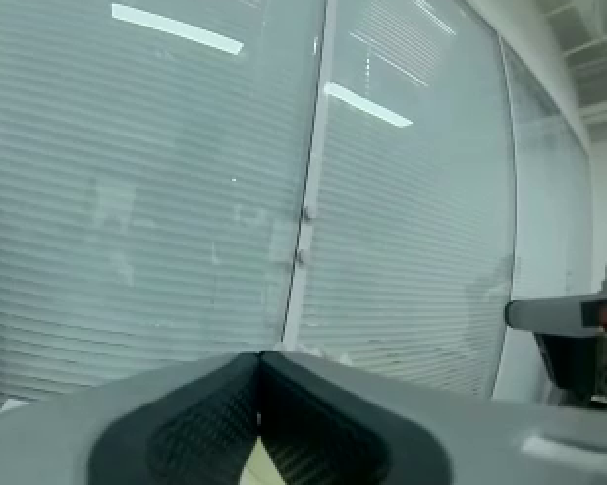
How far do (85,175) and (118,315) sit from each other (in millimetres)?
258

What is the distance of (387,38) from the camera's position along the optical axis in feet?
2.599

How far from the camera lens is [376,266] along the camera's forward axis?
0.760 m

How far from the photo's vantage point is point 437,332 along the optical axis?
2.987 feet

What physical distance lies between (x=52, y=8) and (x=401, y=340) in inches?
45.58

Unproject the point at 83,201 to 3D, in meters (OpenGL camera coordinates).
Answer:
(-0.379, 0.066, -0.427)

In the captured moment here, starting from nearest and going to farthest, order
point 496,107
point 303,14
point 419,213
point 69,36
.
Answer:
point 69,36
point 303,14
point 419,213
point 496,107

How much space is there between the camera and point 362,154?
0.730 meters

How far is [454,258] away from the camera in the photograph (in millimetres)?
945

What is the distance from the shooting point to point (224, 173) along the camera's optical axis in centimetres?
55.8

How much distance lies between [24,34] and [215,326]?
0.694 m

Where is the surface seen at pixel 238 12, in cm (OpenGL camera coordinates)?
(-13.6, 52.6, -55.1)

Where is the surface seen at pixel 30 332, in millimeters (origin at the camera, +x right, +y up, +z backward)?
(-466, -172, -384)

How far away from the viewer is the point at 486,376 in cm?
112.4

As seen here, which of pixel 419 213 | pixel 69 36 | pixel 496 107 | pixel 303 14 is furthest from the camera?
pixel 496 107

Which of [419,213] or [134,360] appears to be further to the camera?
[419,213]

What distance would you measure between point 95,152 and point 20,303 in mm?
303

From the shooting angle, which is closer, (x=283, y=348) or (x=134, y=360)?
(x=134, y=360)

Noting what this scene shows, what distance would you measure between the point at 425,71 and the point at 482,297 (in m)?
0.833

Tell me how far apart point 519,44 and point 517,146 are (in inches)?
33.37

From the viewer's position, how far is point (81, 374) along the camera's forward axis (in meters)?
0.430

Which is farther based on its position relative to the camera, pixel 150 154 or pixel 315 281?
pixel 315 281

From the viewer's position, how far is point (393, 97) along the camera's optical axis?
793mm
